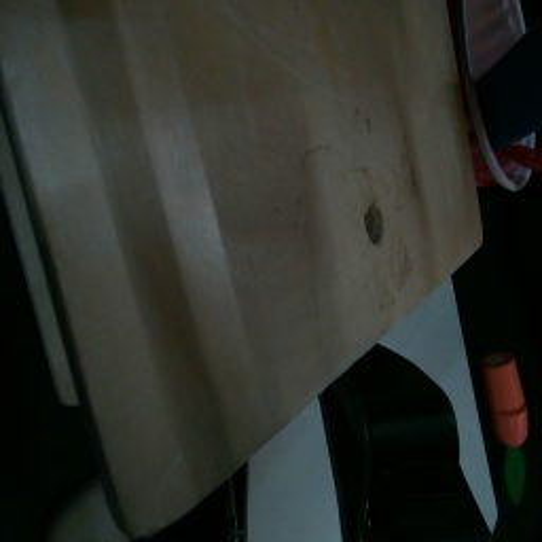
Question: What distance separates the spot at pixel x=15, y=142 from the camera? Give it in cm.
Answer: 4.5

